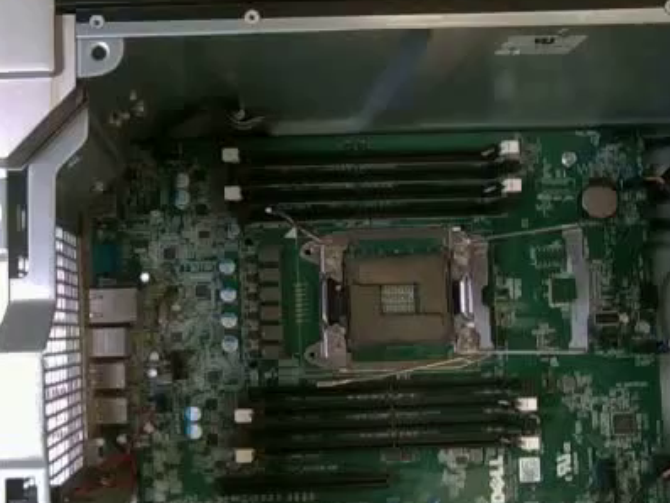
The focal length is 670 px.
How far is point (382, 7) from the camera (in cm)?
21.4
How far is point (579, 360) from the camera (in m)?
0.363
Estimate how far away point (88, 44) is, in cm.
21.6
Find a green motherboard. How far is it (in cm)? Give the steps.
Position in the image: (302, 356)
Endpoints: (129, 416), (660, 406)
Apparent size = √((660 − 129)² + (416 − 406)²) = 531 px
Physical size ≈ 29.0 cm
Depth = focal length × physical size / apparent size = 670 × 29.0 / 531 = 36.6 cm
